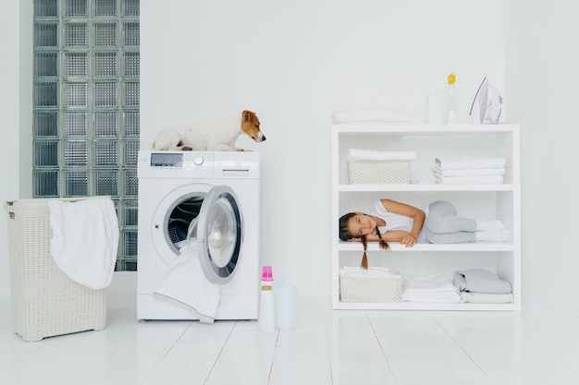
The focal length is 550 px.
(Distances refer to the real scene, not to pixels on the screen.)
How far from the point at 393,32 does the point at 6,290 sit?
9.04 ft

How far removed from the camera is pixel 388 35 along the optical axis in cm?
319

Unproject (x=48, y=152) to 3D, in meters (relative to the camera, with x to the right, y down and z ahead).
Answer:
(-1.55, -0.26, 3.51)

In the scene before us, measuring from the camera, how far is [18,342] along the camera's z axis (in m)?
2.19

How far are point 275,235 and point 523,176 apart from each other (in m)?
1.39

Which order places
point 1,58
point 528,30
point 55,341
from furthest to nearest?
point 1,58
point 528,30
point 55,341

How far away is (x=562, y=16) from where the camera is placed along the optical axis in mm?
2402

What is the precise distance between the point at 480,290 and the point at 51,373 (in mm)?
1997

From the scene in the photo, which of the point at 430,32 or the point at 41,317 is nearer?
the point at 41,317

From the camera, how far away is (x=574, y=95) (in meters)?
2.30

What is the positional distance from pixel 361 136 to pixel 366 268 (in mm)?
755

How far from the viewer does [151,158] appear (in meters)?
2.50

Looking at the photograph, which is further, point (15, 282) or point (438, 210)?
point (438, 210)

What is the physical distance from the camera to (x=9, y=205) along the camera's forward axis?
2.29 m

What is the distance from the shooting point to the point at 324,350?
203 centimetres

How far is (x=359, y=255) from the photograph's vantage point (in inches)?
126

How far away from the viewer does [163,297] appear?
8.00 feet

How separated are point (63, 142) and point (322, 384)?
8.43 ft

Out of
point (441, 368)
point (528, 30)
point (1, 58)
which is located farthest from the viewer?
point (1, 58)

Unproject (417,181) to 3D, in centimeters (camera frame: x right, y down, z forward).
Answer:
(71, -6, 301)

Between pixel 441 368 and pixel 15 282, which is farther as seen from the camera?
pixel 15 282

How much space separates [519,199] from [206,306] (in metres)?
1.63

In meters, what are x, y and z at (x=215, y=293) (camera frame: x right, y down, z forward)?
(-0.33, 0.45, 2.46)
